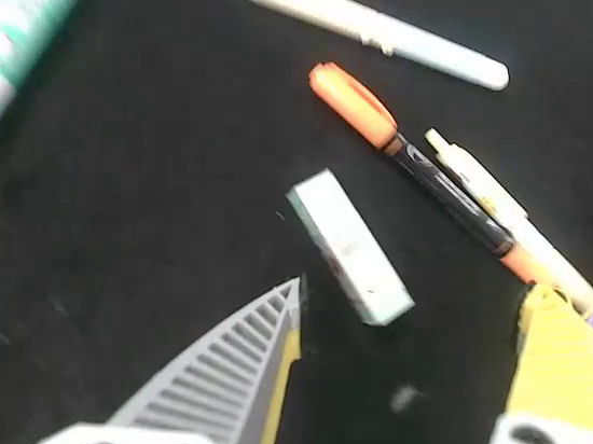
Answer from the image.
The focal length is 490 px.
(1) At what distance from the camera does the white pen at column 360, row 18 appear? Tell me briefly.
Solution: The z-distance from the camera to the white pen at column 360, row 18 is 225 mm.
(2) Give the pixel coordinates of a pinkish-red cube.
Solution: There isn't a pinkish-red cube in this view.
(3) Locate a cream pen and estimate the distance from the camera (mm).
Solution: column 498, row 213, 222 mm
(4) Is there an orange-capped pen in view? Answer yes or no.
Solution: yes
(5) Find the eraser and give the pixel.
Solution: column 349, row 248
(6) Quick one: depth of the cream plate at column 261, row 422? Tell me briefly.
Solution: No cream plate in view, so I can't say.
